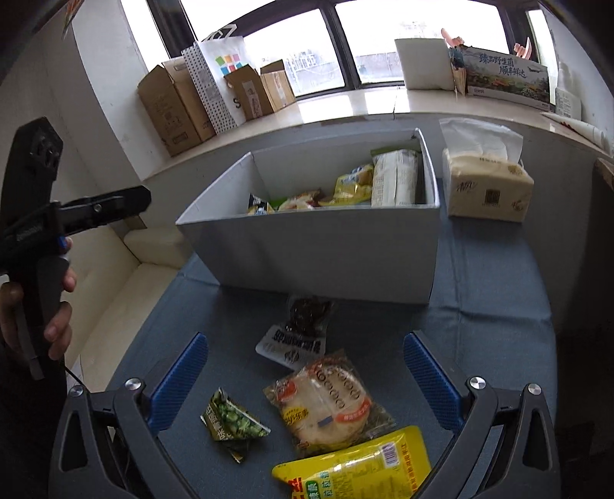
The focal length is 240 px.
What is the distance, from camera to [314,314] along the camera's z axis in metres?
0.24

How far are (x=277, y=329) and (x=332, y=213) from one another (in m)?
0.14

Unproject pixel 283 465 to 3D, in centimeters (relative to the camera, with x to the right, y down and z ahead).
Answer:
(-1.6, 16.4, 14.3)

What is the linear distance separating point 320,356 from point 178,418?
0.612 feet

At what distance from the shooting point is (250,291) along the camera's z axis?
311mm

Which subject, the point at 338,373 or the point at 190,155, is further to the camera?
the point at 190,155

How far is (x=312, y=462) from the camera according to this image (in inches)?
5.40

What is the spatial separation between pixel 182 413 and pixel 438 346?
11.16 inches

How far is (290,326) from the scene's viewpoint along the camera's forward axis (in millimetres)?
244

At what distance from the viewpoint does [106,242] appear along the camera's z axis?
0.95m

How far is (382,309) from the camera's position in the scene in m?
0.23

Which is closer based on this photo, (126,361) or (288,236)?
(288,236)

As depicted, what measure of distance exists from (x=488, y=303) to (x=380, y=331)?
0.411 feet

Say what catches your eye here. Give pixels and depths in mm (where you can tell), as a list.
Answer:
- yellow bag [356,468]
- dark packet [302,326]: 239 mm
- box [326,250]: 208 mm
- round cracker pack [326,402]: 170 mm
- green pea packet [230,422]: 165 mm
- tissue pack [487,184]: 226 mm

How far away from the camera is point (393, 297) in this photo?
228mm

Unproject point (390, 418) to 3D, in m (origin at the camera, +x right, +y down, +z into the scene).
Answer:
(0.073, 0.128, 0.157)

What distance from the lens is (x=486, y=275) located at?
0.698 ft

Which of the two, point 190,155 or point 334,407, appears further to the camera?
point 190,155
